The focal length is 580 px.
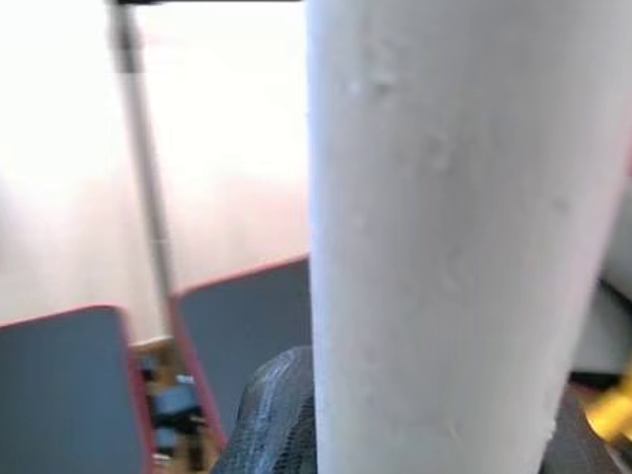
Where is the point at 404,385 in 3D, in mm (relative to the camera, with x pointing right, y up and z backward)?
(10, -16, -64)

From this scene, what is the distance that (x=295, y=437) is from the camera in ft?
0.238

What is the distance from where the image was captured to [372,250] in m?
0.062

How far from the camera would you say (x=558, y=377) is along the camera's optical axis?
0.064 m

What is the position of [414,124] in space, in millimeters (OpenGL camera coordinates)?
(10, 11, -57)

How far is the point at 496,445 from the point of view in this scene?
0.066m

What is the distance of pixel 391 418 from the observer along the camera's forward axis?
0.065m

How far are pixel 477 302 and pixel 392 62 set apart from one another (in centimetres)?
2.6

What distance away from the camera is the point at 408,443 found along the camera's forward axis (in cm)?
6.6

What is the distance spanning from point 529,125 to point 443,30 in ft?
0.040

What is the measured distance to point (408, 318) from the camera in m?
0.063

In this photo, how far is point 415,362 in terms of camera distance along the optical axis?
0.063 meters

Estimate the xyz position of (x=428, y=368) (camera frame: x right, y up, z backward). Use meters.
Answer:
(0.012, -0.014, -0.063)

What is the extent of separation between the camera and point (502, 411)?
64mm
